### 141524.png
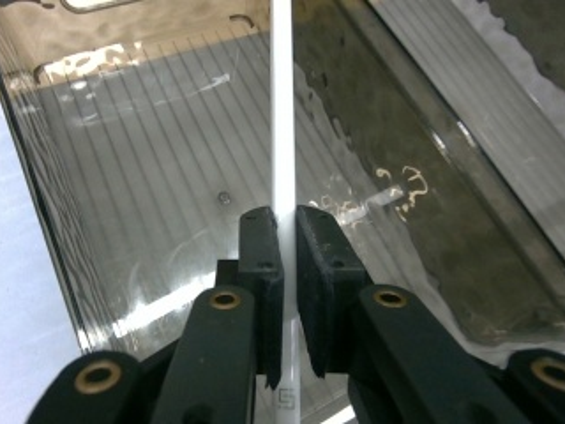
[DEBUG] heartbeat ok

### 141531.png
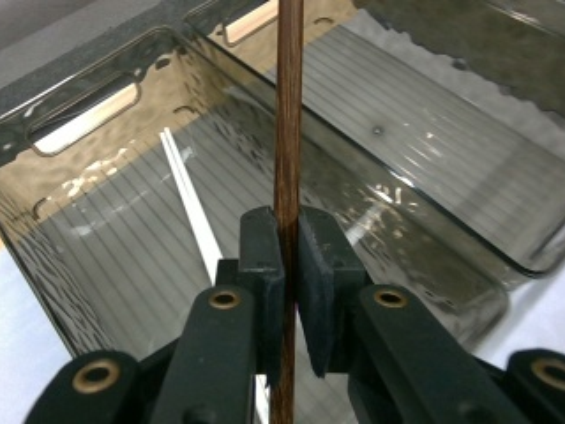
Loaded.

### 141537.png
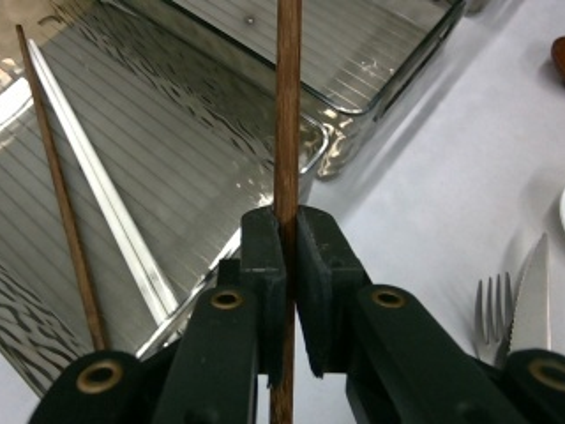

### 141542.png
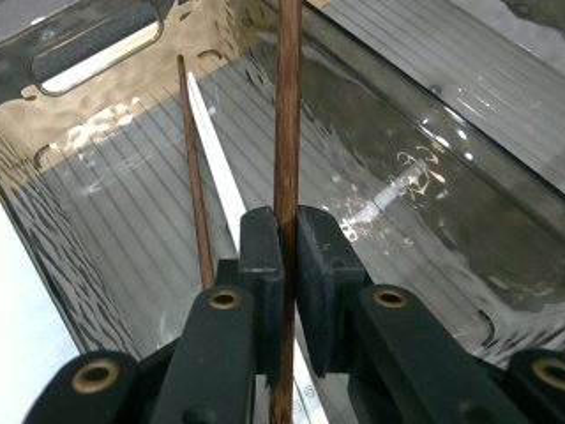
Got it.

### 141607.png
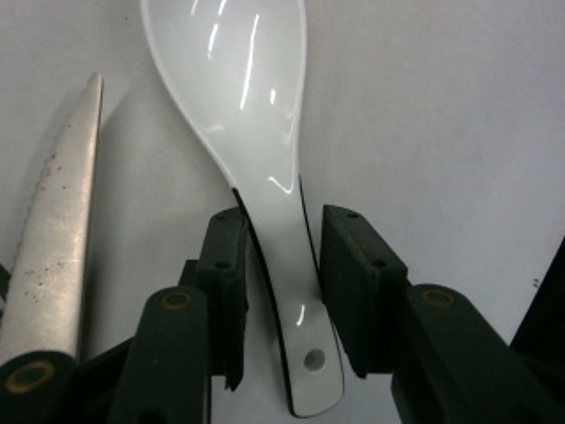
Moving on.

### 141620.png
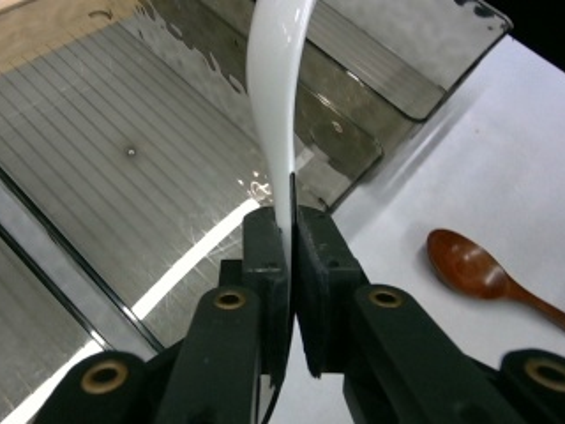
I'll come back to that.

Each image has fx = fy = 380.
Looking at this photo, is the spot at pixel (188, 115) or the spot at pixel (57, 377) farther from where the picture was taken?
spot at pixel (188, 115)

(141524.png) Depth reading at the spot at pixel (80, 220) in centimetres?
19.1

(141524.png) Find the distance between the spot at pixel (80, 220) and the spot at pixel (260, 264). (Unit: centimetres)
15.0

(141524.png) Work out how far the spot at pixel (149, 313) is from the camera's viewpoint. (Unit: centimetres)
18.2

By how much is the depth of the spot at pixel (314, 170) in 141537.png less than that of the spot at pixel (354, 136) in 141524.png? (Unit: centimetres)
4.2

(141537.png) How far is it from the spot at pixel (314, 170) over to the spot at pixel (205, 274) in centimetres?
9.0

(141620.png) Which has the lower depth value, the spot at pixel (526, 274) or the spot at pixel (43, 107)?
spot at pixel (43, 107)

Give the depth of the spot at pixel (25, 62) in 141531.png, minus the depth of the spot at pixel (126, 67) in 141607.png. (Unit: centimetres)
94.2

